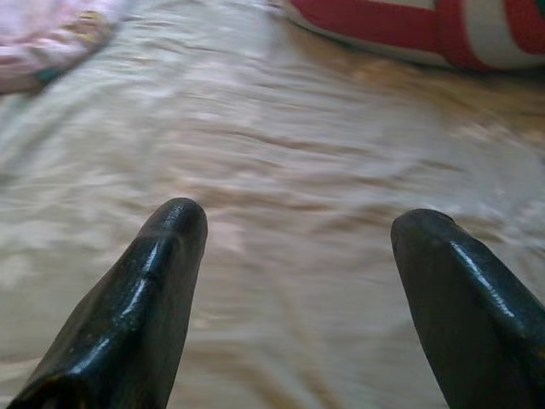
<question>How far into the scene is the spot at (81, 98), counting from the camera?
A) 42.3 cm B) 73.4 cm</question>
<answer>A)</answer>
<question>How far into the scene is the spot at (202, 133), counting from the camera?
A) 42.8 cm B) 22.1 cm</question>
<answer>A)</answer>
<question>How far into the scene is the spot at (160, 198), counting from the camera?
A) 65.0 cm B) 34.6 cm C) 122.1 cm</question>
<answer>B)</answer>
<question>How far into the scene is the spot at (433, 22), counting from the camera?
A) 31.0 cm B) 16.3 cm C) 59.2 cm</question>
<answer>C)</answer>
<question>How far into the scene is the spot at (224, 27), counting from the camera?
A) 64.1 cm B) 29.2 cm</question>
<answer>A)</answer>
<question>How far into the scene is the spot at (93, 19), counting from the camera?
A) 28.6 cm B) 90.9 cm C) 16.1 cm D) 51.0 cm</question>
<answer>D)</answer>
